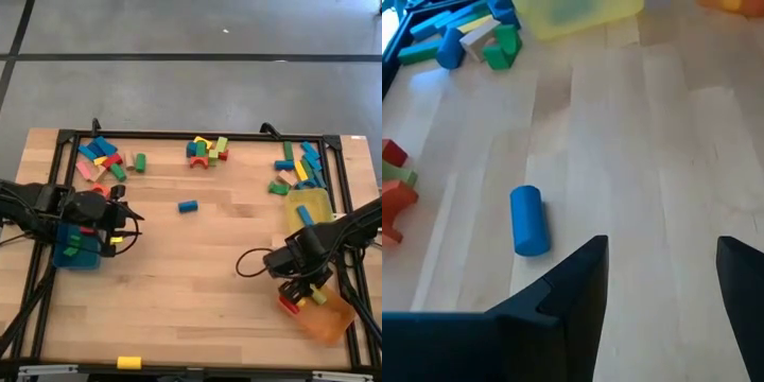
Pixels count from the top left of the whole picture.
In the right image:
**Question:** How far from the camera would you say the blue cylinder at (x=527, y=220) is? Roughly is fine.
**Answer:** approx. 12 inches

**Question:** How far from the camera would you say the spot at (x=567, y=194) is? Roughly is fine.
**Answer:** approx. 14 inches

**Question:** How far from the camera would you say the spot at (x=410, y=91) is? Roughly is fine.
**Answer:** approx. 21 inches

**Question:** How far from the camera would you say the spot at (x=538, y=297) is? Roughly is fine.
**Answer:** approx. 3 inches

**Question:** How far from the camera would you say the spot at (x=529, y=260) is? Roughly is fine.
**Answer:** approx. 12 inches

